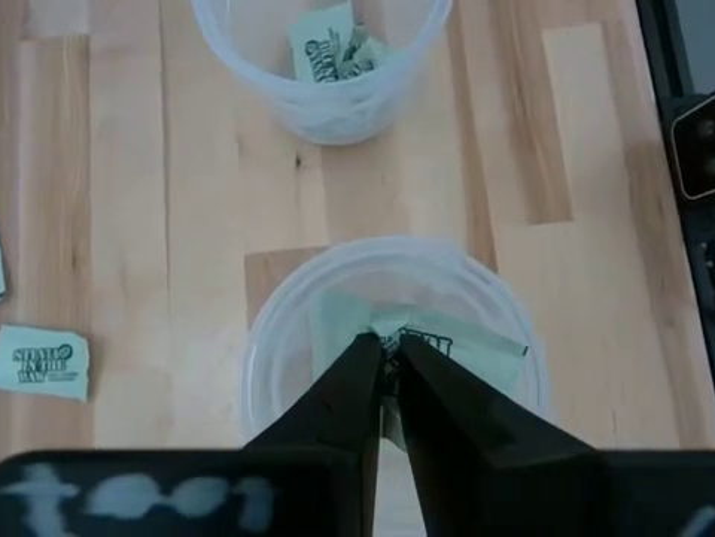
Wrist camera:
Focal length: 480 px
Prompt: Judging from the image, how far is the Stevia packet @ 434,337 from pixel 6,149 in centimeters? Roughly is fine.
Response: ~30 centimetres

Prompt: Judging from the image, how far is pixel 149,240 from pixel 672,407 in centimeters? Roughly is fine.
Response: ~29 centimetres

Prompt: Judging from the image, how far is pixel 297,133 from pixel 81,185 in centimeters? Roughly is fine.
Response: ~13 centimetres

Prompt: Judging from the image, how far is pixel 185,224 from pixel 414,46 in centimeters? Roughly is fine.
Response: ~16 centimetres

